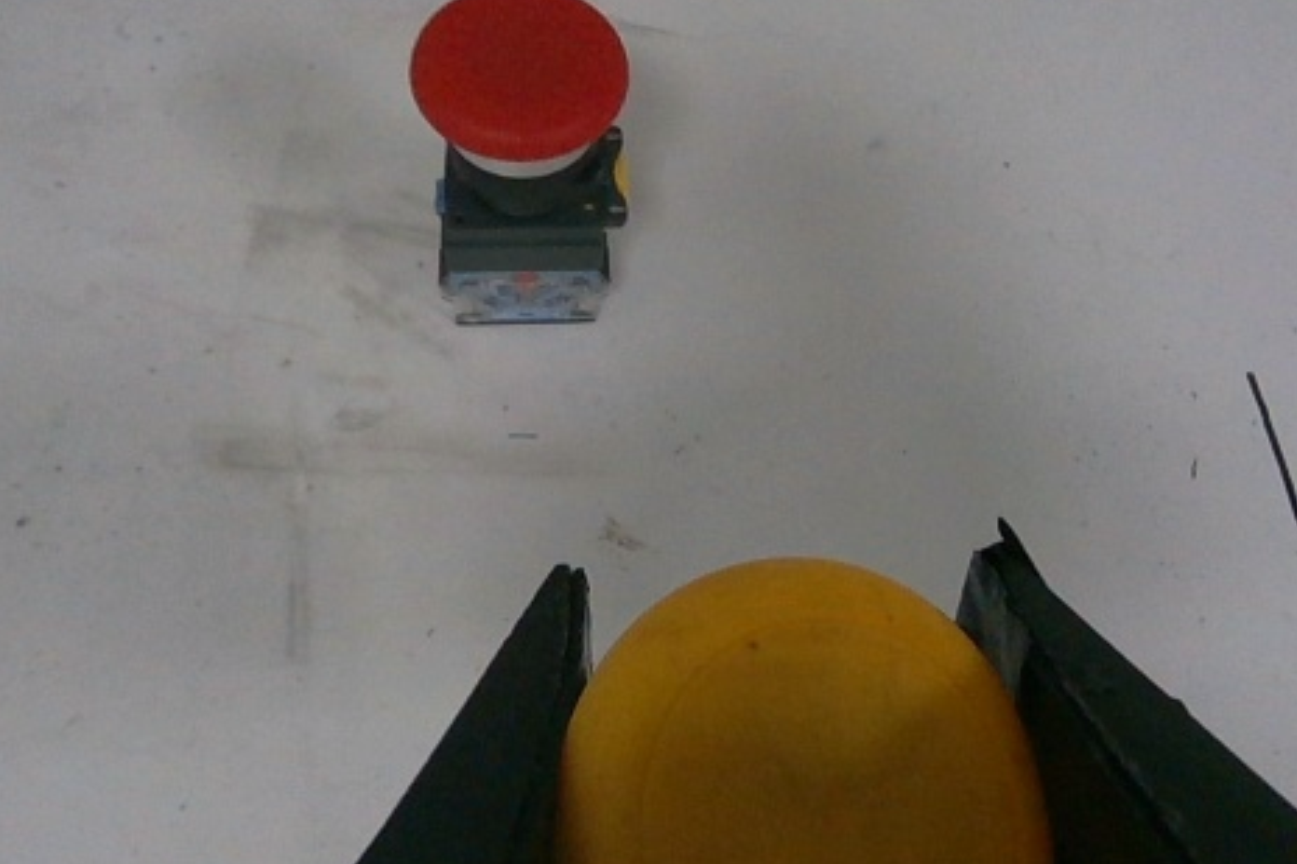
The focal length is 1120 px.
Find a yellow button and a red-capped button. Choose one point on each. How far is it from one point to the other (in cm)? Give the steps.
Yellow button: pixel (800, 798), depth ≈ 7.7 cm
Red-capped button: pixel (521, 71), depth ≈ 19.5 cm
Difference in the image plane ≈ 8.4 cm
Depth difference = 19.5 - 7.7 = 11.8 cm
Total distance = √(difference in the image plane² + depth difference²) = √(8.4² + 11.8²) = 14.5 cm
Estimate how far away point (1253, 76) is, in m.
0.309
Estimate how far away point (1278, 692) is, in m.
0.234
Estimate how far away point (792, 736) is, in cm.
7.8
